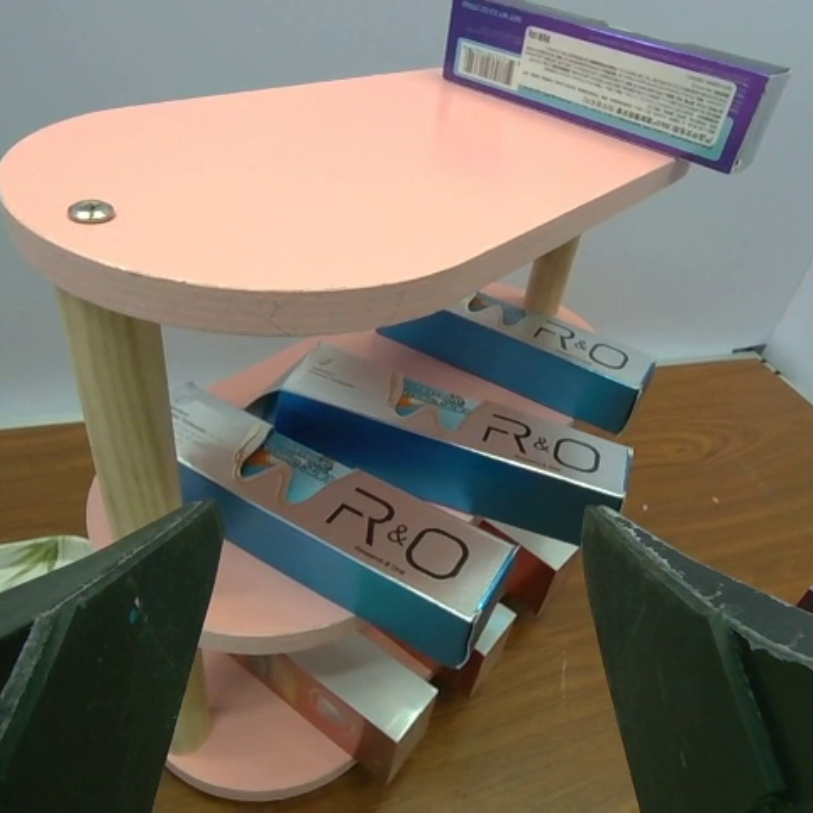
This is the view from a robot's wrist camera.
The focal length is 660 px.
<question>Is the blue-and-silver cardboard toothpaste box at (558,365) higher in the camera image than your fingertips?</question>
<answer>yes</answer>
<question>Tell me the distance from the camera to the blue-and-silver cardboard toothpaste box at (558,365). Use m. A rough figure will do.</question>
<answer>0.42</answer>
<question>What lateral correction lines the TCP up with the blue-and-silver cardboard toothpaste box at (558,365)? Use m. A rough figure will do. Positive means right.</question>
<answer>0.09</answer>
